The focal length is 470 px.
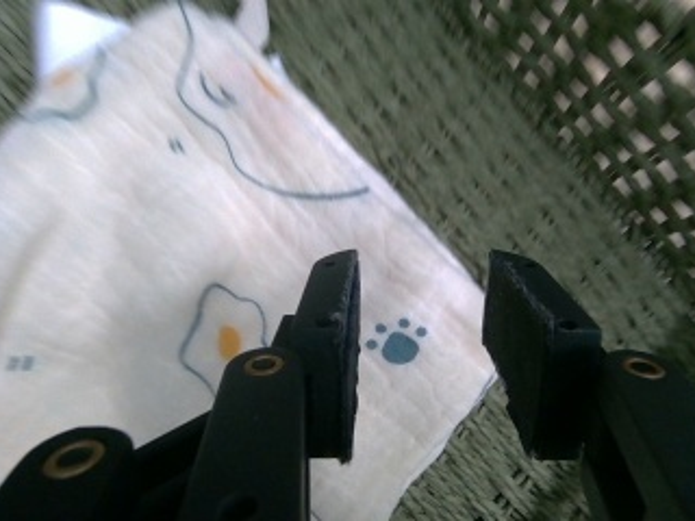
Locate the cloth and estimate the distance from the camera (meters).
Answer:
(118, 250), 0.146 meters

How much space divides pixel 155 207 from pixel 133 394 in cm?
5.6

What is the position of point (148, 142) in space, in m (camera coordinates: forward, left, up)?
(0.151, 0.061, 0.037)

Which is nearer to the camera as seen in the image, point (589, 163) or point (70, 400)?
point (70, 400)

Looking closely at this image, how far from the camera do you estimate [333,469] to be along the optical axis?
0.152 metres

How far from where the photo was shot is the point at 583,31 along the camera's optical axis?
0.444 feet

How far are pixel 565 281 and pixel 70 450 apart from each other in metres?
0.164

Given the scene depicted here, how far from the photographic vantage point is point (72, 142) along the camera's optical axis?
149mm

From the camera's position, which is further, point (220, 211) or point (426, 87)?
point (426, 87)

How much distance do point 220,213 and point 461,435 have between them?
0.110m

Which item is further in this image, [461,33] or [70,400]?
[461,33]

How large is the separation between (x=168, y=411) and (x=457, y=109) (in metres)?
0.138

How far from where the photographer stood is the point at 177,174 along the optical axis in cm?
15.1

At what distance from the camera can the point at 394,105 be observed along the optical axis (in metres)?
0.168

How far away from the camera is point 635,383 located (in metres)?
0.063

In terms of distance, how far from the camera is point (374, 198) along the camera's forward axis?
0.526 ft

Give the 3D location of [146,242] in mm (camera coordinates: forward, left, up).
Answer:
(146, 60, 6)

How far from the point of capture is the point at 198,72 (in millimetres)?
156
